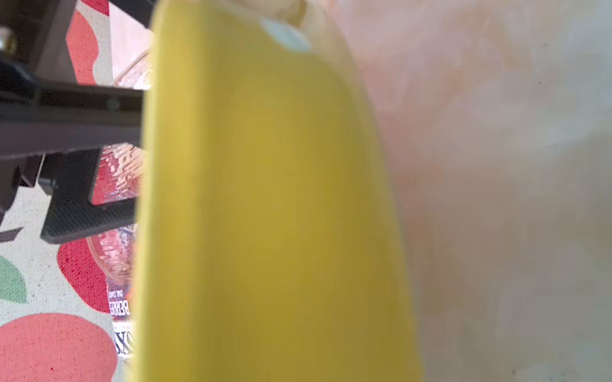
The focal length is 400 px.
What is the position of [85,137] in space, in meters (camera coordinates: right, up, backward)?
(-0.053, 0.012, -0.101)

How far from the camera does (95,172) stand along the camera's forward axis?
184 mm

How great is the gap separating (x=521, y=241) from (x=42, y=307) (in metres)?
0.470

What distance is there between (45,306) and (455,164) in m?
0.454

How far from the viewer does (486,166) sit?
13.2 centimetres

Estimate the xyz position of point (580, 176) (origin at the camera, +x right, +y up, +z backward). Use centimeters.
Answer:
(8.1, 0.4, -11.0)

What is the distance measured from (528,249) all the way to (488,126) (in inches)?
1.60

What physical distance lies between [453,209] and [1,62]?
0.439 ft

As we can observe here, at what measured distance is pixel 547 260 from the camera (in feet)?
0.387

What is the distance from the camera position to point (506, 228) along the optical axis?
12.7 cm

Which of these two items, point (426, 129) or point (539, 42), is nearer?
point (539, 42)

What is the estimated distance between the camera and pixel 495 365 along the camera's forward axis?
131 mm

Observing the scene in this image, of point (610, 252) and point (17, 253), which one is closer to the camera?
point (610, 252)

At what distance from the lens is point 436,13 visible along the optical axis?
0.144 m

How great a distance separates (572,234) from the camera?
0.369 feet

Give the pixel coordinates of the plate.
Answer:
[266,273]

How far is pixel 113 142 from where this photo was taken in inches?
4.17

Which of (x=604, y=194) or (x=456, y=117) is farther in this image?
(x=456, y=117)
